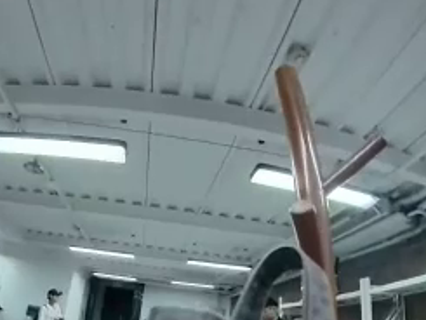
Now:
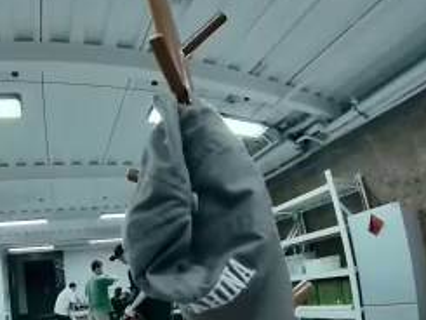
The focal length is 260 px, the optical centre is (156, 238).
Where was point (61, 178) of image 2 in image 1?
[155, 220]
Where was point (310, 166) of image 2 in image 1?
[419, 243]
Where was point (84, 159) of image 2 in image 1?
[180, 205]
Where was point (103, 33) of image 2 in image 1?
[213, 88]
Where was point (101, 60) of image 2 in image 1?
[209, 115]
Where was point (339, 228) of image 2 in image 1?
out of view
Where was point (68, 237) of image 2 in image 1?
[152, 273]
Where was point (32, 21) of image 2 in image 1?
[143, 71]
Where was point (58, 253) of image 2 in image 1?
[139, 285]
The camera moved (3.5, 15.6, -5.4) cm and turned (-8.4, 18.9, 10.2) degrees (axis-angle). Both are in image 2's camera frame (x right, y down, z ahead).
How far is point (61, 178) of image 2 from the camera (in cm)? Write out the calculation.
Same point in image 1: (155, 220)
Lens distortion: small
Without the rotation = (155, 220) rotated by (8.4, -18.9, -10.2) degrees = (58, 187)
Disparity in y = 187 - 178 = 9 px, too small to triangulate
Estimated depth: about 314.7 cm
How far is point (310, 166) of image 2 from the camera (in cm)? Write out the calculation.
Same point in image 1: (419, 243)
Lens distortion: too large to triangulate
Estimated depth: about 288.7 cm
